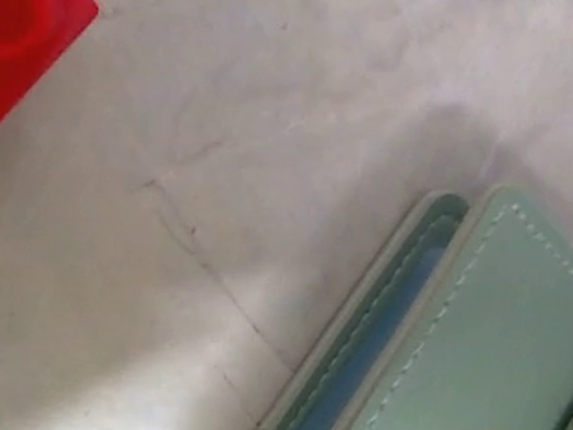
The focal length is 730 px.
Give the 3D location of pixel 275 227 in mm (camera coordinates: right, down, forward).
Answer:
(-2, 2, 115)

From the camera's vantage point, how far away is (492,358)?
119mm

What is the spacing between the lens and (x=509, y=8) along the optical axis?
4.95 inches

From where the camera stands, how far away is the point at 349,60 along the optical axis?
115 mm

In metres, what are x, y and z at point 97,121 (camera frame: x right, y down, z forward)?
(-0.025, -0.013, 0.100)

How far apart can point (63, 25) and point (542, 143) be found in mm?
94

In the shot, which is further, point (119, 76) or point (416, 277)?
point (416, 277)

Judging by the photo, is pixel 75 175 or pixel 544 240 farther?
pixel 544 240

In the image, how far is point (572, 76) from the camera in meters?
0.136

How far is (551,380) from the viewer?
0.409 feet

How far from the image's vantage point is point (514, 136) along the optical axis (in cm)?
13.3

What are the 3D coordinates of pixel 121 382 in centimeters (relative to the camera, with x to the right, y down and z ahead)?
(-2.4, 2.5, 11.0)

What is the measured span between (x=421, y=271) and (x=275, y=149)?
32mm

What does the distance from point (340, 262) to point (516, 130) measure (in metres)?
0.043

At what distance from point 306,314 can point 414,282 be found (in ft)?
0.061

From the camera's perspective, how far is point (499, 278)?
0.384 feet

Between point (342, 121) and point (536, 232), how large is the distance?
0.038m

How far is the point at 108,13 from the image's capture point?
0.321 ft

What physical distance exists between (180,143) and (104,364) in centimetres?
3.4

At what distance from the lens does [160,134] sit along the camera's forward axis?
0.342ft

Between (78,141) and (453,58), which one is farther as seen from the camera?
(453,58)
